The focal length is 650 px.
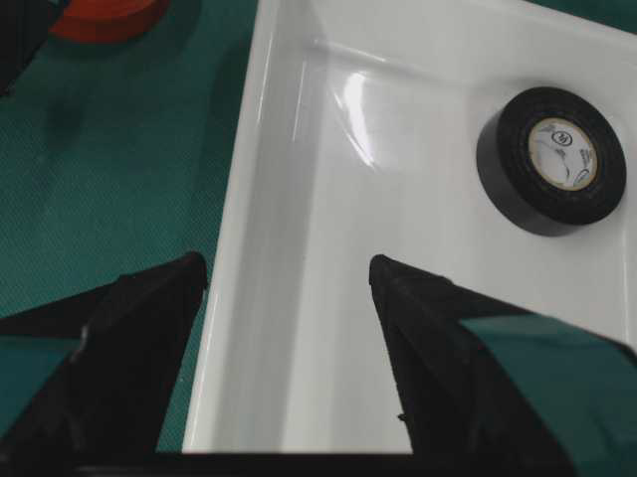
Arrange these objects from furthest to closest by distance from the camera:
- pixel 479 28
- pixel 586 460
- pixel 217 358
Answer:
pixel 479 28
pixel 217 358
pixel 586 460

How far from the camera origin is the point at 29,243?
25.3cm

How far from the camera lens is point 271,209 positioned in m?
0.272

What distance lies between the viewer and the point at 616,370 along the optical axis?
81 mm

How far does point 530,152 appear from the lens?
0.299 metres

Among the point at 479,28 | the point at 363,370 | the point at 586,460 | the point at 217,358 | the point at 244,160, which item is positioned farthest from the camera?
the point at 479,28

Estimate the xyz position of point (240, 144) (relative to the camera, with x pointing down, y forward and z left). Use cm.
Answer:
(-3.8, 23.9, 2.7)

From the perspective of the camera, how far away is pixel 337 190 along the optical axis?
29.1cm

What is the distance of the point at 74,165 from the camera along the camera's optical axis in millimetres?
266

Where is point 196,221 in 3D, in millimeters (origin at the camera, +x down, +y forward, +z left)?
(-11, 272, 50)

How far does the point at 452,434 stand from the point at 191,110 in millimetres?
210

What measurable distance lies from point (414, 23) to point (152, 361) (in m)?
0.229

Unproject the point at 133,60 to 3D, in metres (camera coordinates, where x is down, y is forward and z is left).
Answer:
(-0.083, 0.286, 0.080)

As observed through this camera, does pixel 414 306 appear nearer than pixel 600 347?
No

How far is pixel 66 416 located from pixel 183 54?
0.239 meters

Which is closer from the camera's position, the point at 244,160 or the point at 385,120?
the point at 244,160

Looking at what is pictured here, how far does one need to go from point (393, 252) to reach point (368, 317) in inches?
1.27

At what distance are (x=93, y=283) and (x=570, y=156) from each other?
0.232 metres

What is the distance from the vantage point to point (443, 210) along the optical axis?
0.990 ft

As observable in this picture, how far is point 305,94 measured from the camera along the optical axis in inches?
11.82

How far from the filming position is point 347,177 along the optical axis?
29.4 centimetres

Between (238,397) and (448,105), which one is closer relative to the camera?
(238,397)

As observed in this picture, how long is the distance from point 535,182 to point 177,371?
21.5cm
